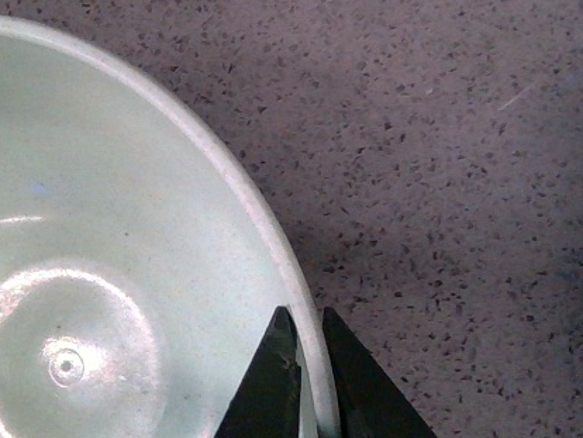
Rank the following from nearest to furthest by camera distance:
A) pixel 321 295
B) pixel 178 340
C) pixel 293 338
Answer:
pixel 293 338 → pixel 178 340 → pixel 321 295

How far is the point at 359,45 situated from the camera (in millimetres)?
190

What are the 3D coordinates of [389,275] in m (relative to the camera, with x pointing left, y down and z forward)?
(-0.029, 0.017, 0.174)

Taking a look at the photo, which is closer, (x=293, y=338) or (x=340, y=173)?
(x=293, y=338)

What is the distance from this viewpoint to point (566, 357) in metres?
0.18

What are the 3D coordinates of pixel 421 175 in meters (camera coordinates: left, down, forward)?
(-0.041, -0.014, 0.184)

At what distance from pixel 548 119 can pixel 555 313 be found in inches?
2.61

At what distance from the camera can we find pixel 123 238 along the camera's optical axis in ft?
0.43

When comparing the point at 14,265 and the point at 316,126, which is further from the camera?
the point at 316,126

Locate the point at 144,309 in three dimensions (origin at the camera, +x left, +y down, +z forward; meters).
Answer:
(0.036, 0.022, 0.136)

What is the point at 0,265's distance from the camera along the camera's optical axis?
0.440 feet

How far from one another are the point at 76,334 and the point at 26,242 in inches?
1.02

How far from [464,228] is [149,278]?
0.10 m

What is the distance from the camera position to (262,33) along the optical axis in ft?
0.60

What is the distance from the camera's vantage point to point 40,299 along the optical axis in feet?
0.45

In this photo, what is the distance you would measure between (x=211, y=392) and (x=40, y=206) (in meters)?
0.06

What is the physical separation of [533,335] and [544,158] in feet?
0.20

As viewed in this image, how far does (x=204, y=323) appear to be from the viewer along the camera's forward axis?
0.13m

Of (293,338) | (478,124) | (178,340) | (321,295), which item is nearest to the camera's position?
(293,338)

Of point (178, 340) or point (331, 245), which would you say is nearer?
point (178, 340)

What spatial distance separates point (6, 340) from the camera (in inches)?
5.34

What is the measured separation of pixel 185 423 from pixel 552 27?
0.605 ft

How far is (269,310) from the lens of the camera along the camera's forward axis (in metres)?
0.11
